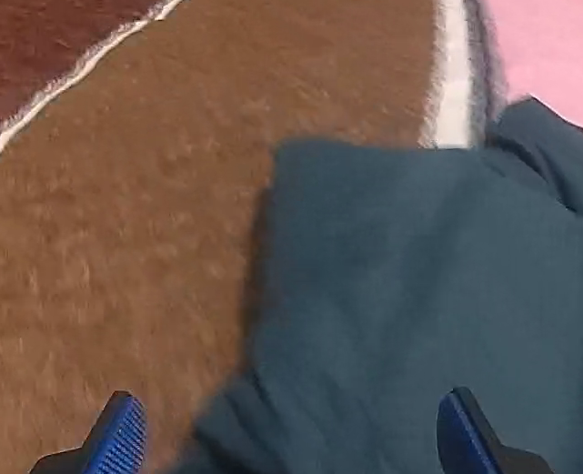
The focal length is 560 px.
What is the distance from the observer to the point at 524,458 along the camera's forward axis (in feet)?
0.282

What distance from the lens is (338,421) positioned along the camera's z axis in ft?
0.629

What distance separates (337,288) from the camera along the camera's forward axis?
0.754 feet

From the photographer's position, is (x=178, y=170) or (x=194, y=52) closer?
(x=178, y=170)

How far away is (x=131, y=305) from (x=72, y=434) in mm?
70

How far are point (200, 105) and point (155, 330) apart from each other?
0.192 meters

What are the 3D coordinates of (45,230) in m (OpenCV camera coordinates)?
(-0.132, -0.005, 0.286)

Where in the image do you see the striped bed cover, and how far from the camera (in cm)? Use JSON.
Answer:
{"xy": [75, 213], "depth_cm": 29.8}

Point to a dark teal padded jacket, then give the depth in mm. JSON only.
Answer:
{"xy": [566, 351], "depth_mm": 228}

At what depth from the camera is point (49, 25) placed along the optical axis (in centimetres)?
47.0

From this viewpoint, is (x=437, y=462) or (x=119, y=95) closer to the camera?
(x=437, y=462)

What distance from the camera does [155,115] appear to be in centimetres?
37.4

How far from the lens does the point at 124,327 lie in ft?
0.814

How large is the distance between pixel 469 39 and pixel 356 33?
0.404ft

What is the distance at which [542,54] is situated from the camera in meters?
0.541

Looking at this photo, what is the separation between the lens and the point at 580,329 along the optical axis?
9.41 inches

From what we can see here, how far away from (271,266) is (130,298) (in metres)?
0.075

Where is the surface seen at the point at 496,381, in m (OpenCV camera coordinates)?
(0.083, 0.058, 0.213)

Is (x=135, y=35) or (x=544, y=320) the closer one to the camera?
(x=544, y=320)
